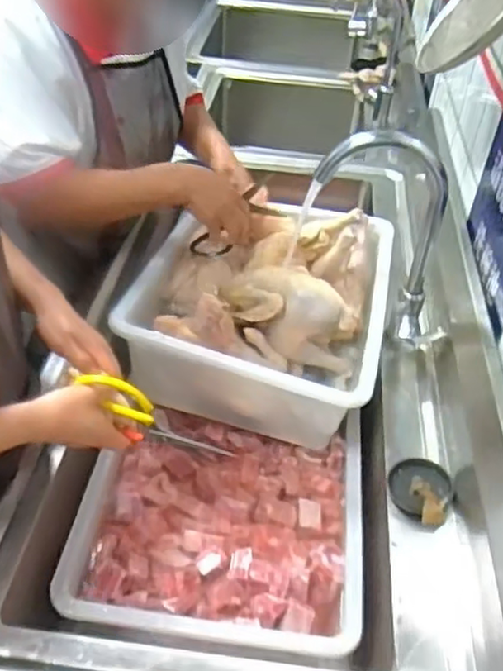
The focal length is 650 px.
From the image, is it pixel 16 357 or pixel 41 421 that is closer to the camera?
pixel 41 421

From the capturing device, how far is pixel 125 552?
2.702ft

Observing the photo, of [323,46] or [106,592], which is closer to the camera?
[106,592]

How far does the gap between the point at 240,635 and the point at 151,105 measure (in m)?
0.795

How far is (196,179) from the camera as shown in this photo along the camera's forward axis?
0.944 metres

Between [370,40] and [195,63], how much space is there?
0.530 m

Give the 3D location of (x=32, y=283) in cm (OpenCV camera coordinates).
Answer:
(-26.0, -6.2, 77.4)

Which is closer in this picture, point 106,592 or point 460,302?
point 106,592

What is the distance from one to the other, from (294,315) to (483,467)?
1.108ft

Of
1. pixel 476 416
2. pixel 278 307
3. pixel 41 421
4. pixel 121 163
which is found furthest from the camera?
pixel 121 163

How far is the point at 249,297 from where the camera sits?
0.934 m

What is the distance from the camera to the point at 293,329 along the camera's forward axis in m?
0.905

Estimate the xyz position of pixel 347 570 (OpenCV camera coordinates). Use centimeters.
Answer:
(11.9, 29.2, 78.9)

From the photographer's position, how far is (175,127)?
1136 mm

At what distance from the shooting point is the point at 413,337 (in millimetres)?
913

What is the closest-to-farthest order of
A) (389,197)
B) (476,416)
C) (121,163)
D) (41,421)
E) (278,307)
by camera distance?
1. (41,421)
2. (476,416)
3. (278,307)
4. (121,163)
5. (389,197)

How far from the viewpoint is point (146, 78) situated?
1.031 m

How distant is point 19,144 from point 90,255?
285 mm

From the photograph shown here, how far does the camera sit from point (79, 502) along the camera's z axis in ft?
2.729

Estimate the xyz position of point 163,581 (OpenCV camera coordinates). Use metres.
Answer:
(-0.110, 0.308, 0.794)

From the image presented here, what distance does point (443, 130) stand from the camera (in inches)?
47.40

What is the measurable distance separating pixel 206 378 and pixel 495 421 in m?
0.386

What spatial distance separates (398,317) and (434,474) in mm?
248
